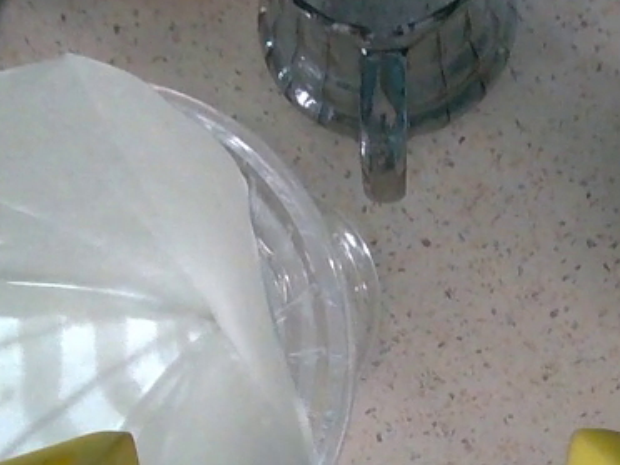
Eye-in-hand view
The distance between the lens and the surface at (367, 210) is 29.1 cm.
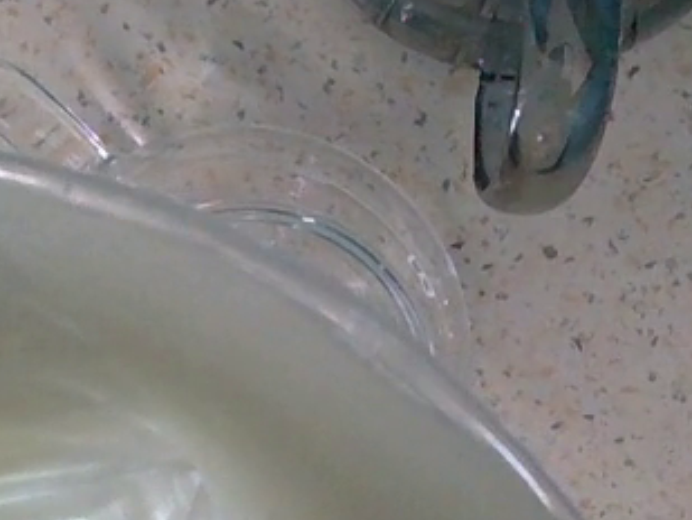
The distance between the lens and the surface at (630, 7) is 17.6 cm.
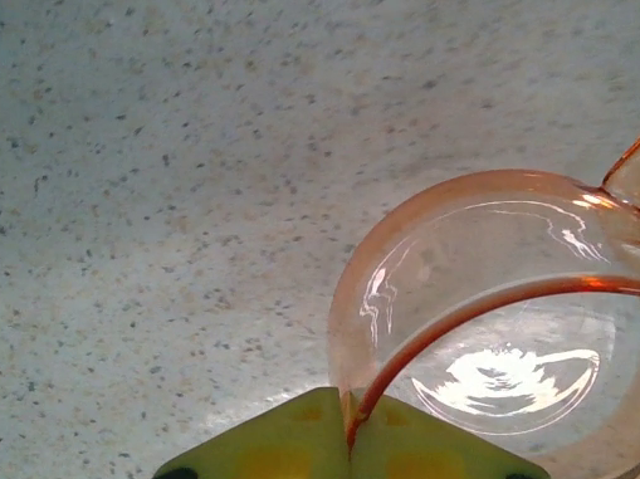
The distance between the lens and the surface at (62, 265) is 18.9 cm.
